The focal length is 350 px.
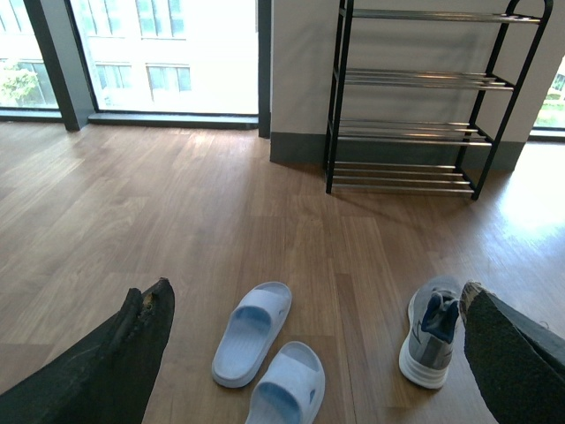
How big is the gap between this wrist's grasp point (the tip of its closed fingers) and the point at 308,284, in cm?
69.0

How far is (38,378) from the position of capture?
6.2 centimetres

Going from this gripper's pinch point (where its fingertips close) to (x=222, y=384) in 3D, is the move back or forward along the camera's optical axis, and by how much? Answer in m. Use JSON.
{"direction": "forward", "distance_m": 0.481}

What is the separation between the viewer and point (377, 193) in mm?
1117

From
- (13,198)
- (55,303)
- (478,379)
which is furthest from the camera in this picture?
(13,198)

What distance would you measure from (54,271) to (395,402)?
2.511 ft

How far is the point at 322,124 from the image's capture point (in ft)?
4.066

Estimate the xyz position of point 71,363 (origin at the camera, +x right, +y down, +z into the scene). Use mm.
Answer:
(-40, 28, 66)

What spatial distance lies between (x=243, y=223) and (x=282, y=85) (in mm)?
513

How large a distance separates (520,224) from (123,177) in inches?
49.25

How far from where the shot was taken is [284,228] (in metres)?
0.950

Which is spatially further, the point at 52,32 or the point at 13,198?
the point at 52,32

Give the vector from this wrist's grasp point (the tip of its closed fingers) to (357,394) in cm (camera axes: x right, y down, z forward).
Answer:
(11.7, 27.5, 48.3)

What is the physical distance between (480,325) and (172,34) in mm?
1965

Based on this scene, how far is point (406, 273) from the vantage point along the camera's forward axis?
2.650ft

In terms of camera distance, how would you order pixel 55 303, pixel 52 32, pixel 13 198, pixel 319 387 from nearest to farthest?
pixel 319 387 < pixel 55 303 < pixel 13 198 < pixel 52 32

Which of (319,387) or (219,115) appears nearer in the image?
(319,387)

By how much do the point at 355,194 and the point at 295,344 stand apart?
0.616m

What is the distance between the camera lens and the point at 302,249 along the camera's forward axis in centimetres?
87.7

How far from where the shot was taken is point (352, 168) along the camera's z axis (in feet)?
4.170

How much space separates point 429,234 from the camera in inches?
36.71

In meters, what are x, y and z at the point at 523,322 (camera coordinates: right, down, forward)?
(0.055, 0.024, 0.080)

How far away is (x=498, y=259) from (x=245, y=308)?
628mm

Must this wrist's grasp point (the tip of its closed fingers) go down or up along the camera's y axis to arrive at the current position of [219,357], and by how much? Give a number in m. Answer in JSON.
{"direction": "down", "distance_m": 0.220}

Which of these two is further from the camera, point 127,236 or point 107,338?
point 127,236

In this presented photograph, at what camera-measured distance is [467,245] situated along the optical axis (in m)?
0.898

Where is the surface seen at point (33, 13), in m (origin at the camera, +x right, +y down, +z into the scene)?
(-1.022, -0.834, 1.438)
